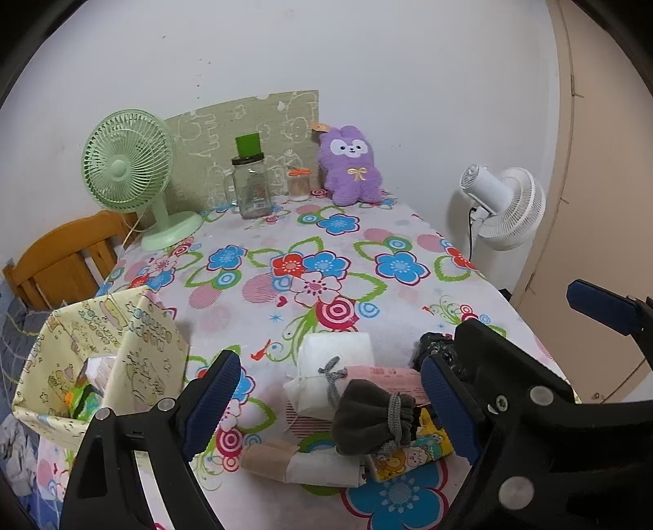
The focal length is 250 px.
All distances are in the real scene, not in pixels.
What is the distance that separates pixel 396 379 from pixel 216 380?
16.3 centimetres

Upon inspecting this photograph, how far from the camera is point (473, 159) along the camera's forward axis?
2.241 ft

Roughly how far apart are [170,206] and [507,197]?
0.965 metres

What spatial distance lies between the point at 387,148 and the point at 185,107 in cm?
56.2

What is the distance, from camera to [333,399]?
0.620 ft

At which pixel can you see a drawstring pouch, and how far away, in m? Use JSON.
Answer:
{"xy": [369, 420], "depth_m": 0.145}

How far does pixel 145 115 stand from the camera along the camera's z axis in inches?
10.87

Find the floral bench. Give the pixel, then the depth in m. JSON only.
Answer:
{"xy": [327, 245], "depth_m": 0.417}

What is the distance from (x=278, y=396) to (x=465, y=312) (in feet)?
0.779

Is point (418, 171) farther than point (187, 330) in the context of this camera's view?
Yes

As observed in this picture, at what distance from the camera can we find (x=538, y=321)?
97.7 centimetres

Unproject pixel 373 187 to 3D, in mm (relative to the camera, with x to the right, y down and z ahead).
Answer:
(103, -223, 541)

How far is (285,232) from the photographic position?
0.464 meters

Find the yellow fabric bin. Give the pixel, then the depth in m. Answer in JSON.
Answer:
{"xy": [135, 326], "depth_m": 0.160}

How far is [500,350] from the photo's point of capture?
0.063 meters

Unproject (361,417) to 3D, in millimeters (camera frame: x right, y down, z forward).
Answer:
(21, 87, 147)

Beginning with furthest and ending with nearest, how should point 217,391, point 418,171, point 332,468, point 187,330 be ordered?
point 418,171, point 187,330, point 332,468, point 217,391

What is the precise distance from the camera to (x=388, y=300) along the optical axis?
0.305 m

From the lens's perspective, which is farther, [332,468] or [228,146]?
[228,146]

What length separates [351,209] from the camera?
531mm
